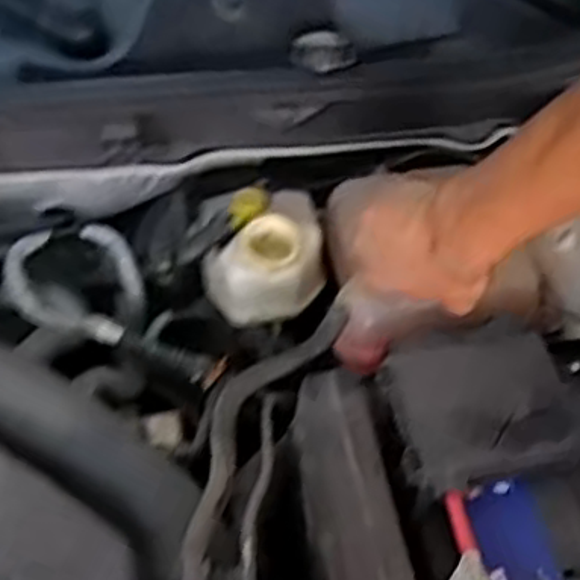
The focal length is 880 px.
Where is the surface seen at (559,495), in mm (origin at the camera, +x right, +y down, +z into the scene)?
(175, 133, 545)

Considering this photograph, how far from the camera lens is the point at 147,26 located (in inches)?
27.69

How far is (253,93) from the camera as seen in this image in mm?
683

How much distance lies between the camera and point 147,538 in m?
0.535

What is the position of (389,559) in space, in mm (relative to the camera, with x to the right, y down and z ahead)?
(57, 153, 483)

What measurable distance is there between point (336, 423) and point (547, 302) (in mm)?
233

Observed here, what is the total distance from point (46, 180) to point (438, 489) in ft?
1.199

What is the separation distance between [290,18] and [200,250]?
0.203m

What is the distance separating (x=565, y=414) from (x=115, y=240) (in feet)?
1.286

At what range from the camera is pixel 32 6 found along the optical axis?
28.28 inches

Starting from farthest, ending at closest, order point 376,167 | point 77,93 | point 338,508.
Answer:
1. point 376,167
2. point 77,93
3. point 338,508

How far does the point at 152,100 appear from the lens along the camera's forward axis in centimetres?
66.9

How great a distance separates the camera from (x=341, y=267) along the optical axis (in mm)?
711

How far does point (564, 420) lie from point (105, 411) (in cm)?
29.4

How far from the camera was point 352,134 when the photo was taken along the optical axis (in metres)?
0.723

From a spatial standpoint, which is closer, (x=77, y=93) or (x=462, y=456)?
(x=462, y=456)

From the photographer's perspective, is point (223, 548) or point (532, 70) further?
point (532, 70)

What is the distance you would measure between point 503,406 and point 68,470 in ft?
0.892

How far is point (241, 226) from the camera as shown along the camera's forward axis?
2.267 feet

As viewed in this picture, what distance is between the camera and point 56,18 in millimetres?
723

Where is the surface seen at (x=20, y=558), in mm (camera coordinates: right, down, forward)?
(-142, 143, 469)

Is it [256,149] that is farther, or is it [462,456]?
[256,149]

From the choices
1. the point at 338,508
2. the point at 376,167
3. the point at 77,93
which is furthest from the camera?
the point at 376,167
